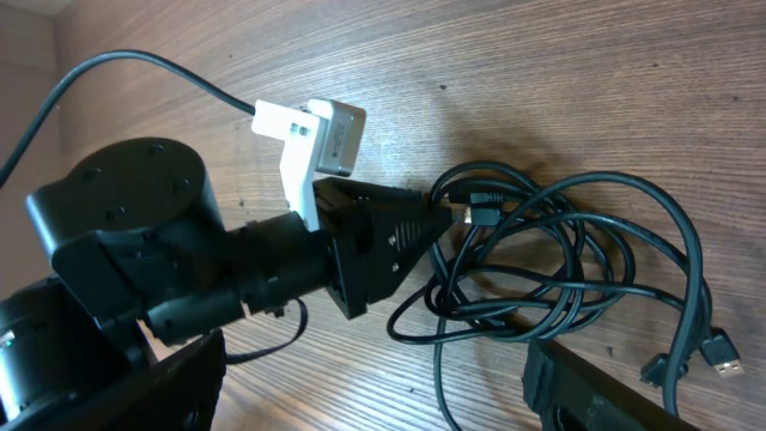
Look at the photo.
1. Does the plug seen at [719, 352] lie closer than 6 inches to the tips of the claw?
no
